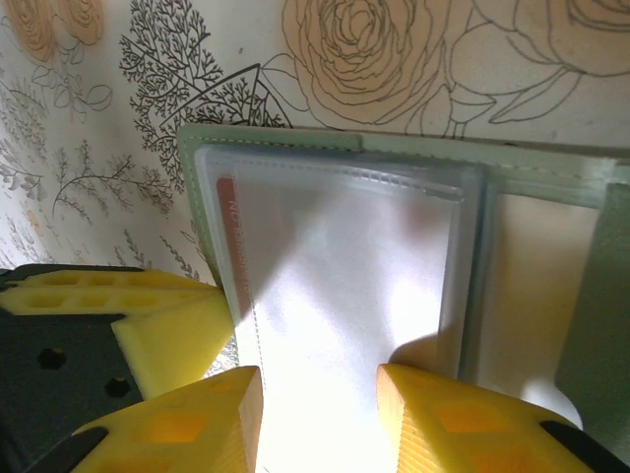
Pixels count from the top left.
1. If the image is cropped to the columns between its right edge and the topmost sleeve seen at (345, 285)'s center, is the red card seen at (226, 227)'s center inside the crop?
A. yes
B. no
B
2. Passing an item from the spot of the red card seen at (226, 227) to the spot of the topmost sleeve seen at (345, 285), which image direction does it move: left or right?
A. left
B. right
B
